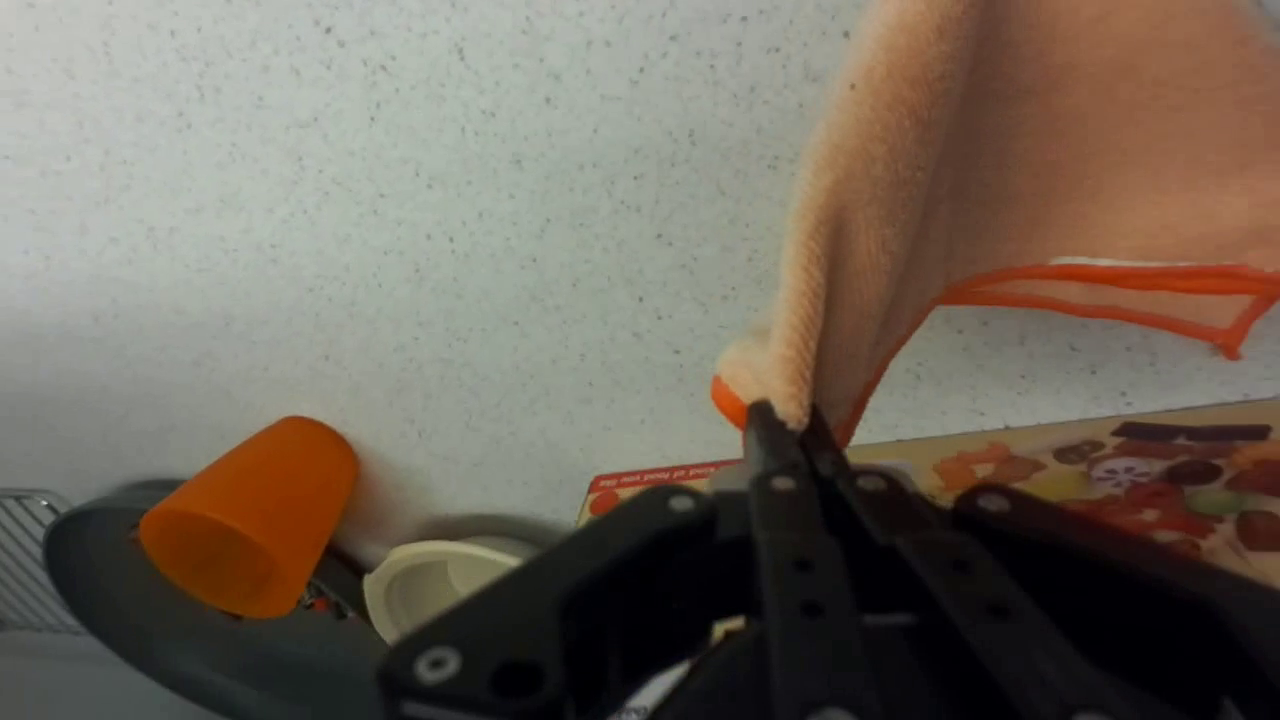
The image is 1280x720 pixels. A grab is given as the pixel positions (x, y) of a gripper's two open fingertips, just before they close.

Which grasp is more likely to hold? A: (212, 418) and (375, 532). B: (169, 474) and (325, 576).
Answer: B

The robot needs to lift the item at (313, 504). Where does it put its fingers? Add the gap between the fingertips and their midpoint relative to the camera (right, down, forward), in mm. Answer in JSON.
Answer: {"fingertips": [[176, 466], [335, 566]], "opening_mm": 90, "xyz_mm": [-192, 79, 367]}

